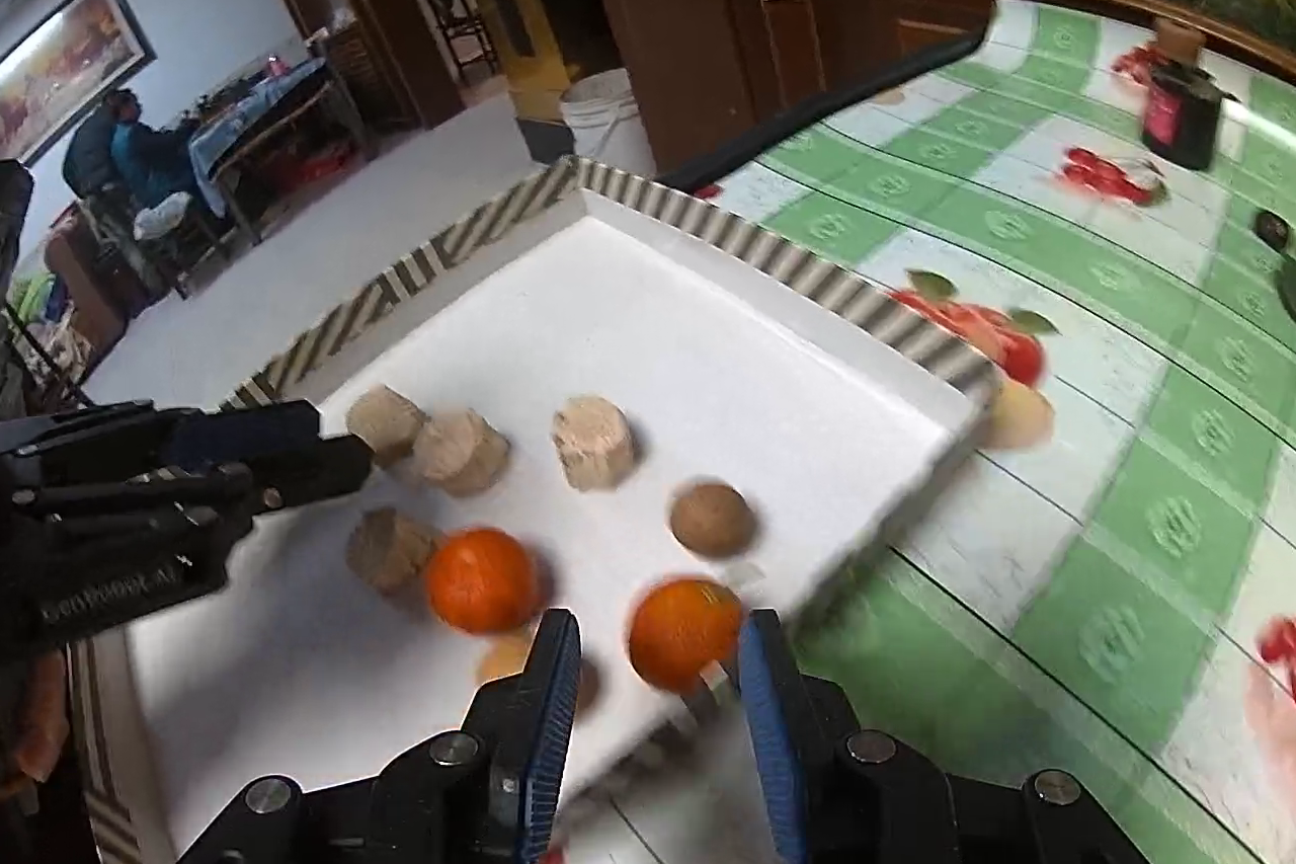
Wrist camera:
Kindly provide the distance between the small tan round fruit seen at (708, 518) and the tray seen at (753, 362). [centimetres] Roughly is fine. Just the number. 8
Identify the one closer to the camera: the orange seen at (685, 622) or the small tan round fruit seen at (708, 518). orange
